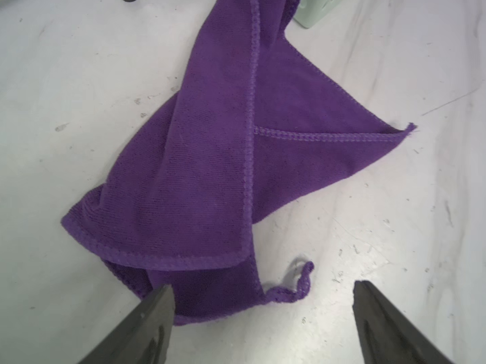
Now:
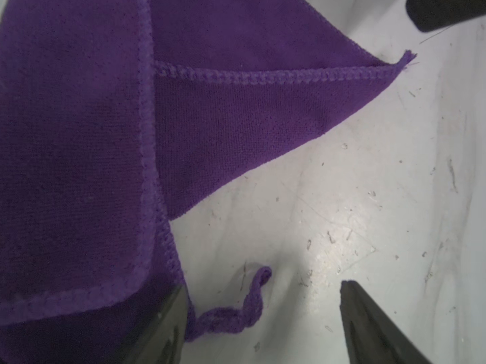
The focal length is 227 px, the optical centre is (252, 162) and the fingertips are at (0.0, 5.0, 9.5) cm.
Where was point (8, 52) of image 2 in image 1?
[183, 121]
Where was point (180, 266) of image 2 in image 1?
[254, 256]
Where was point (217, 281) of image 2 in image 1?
[277, 270]
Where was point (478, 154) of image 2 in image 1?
[469, 199]
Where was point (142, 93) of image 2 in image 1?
[247, 146]
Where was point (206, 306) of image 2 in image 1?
[270, 285]
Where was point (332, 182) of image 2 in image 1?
[357, 210]
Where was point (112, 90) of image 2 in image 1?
[229, 143]
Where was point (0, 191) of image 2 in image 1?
[174, 195]
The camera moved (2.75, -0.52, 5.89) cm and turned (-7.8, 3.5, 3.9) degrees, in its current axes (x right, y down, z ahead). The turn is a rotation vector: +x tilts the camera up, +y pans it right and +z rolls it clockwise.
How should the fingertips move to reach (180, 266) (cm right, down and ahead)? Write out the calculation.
Match in image 1: (254, 256)
Lens distortion: small
Without the rotation = (254, 256) rotated by (7.8, -3.5, -3.9) degrees = (245, 222)
Disparity in x = 245 - 180 = 65 px
Pixels from centre = 245 - 252 = -7 px
Depth = (focal length × move right - pixels from centre × move ahead) / disparity = (227 × 2.75 - (-7) × 5.89) / 65 = (624.25 - (-41.23)) / 65 = 665.48 / 65 = 10.2 cm
Right of the camera ≈ -3.3 cm
Down from the camera ≈ 4.4 cm
From the fingertips = (right, down, depth) - fingertips = (-3.3, 4.4, 10.2) - (0.0, 5.0, 9.5) = (-3.3, -0.6, 0.7) cm
Between the fingers? maybe
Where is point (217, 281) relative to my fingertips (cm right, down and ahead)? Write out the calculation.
Match in image 1: (277, 270)
Lens distortion: small
Without the rotation = (277, 270) rotated by (7.8, -3.5, -3.9) degrees = (268, 232)
Disparity in x = 268 - 217 = 51 px
Pixels from centre = 268 - 252 = 16 px
Depth = (focal length × move right - pixels from centre × move ahead) / disparity = (227 × 2.75 - 16 × 5.89) / 51 = (624.25 - 94.24) / 51 = 530.01 / 51 = 10.4 cm
Right of the camera ≈ -1.6 cm
Down from the camera ≈ 5.1 cm
From the fingertips = (right, down, depth) - fingertips = (-1.6, 5.1, 10.4) - (0.0, 5.0, 9.5) = (-1.6, 0.1, 0.9) cm
Between the fingers? maybe
